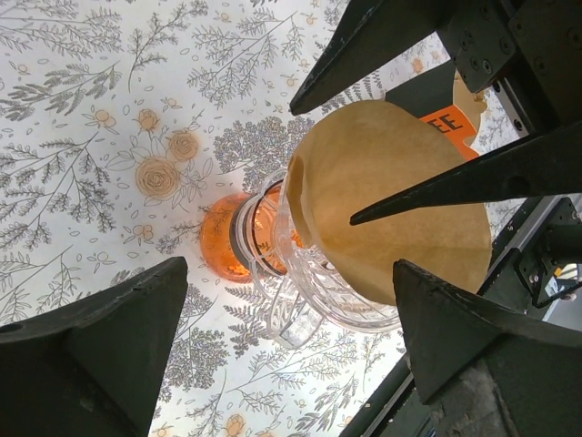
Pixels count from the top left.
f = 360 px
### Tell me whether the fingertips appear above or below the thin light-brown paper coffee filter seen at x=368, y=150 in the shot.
below

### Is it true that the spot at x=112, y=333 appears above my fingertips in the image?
no

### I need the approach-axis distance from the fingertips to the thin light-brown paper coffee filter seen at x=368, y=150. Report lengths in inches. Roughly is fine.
about 2 inches

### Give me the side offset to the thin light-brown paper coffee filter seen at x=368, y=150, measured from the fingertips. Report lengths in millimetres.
right: 39 millimetres

